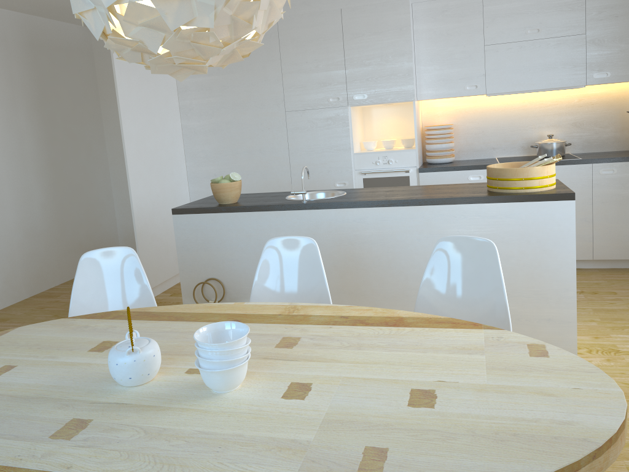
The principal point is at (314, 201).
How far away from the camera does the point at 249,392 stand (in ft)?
4.78

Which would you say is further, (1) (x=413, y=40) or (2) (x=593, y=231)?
(1) (x=413, y=40)

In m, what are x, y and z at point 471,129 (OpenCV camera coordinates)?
(1.51, -0.69, 5.23)

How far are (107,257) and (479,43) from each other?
141 inches

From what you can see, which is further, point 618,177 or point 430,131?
point 430,131

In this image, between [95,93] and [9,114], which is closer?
[9,114]

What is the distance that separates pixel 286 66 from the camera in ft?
16.5

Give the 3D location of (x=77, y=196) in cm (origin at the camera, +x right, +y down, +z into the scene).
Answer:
(-257, -6, 589)

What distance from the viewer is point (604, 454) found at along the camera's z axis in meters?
1.12

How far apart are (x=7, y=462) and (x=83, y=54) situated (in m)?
5.66

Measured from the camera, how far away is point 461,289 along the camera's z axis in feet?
7.54

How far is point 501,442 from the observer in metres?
1.15

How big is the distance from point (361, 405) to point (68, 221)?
518 cm

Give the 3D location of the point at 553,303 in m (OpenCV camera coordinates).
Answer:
(1.31, 0.56, 2.98)

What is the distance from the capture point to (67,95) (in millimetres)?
5810

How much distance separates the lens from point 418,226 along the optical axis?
311 centimetres

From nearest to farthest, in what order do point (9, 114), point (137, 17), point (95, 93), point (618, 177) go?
point (137, 17)
point (618, 177)
point (9, 114)
point (95, 93)

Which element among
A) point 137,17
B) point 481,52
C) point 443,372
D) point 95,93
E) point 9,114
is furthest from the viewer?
point 95,93

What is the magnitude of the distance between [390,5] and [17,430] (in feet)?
14.0

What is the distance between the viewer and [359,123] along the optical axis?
528 centimetres

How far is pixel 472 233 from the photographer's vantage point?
120 inches

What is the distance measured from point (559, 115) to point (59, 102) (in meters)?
4.98

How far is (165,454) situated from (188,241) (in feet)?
7.89
